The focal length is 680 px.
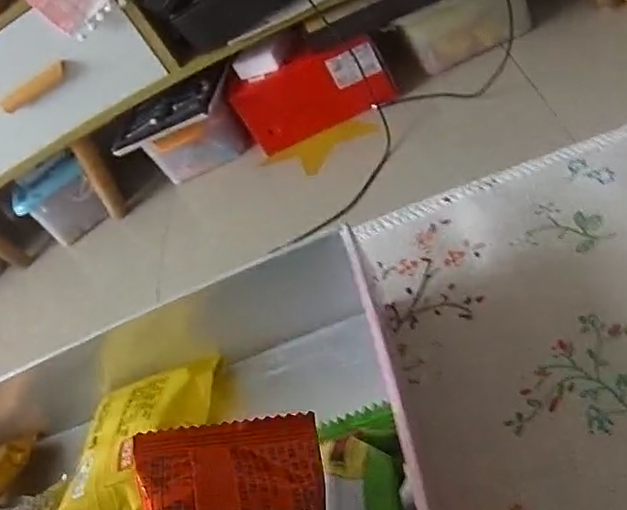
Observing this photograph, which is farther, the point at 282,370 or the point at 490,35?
the point at 490,35

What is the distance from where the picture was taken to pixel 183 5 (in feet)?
2.89

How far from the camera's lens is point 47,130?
38.48 inches

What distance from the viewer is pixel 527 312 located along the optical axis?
9.49 inches

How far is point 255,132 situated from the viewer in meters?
1.01

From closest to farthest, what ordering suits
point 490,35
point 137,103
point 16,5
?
1. point 16,5
2. point 490,35
3. point 137,103

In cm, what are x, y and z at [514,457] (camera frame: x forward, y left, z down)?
(20.3, -6.5, 6.2)

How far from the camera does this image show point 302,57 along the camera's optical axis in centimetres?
95.0

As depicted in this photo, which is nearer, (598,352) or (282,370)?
(598,352)

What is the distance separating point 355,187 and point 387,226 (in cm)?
59.1

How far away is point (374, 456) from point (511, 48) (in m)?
0.91

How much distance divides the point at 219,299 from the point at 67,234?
963 mm

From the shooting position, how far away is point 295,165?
997 mm

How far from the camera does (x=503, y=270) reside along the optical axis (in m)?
0.26

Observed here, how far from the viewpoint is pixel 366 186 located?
882 mm

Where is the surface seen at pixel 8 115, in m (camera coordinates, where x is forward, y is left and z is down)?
(0.948, 0.449, -0.226)

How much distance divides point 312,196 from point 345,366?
2.226ft

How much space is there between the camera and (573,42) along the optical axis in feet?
3.01

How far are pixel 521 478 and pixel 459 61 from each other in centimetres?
87.9

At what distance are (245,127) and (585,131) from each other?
0.52m

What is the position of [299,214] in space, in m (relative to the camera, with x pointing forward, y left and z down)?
(0.912, 0.018, -0.054)

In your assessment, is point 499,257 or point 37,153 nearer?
point 499,257

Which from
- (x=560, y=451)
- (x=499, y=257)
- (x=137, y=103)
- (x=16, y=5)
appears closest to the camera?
(x=560, y=451)
